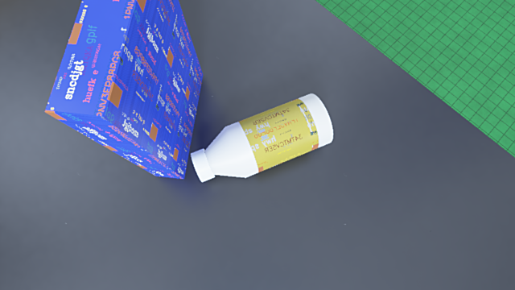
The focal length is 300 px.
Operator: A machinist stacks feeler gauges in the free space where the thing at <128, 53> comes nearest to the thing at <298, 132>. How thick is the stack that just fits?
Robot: 1.0 cm
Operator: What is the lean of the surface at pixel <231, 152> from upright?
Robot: 60 degrees
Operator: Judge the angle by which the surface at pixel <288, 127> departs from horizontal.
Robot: 9 degrees
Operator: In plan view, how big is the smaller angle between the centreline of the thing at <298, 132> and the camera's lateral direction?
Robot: 23 degrees
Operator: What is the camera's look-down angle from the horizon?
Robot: 74 degrees
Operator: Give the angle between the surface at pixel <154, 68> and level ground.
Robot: 90 degrees
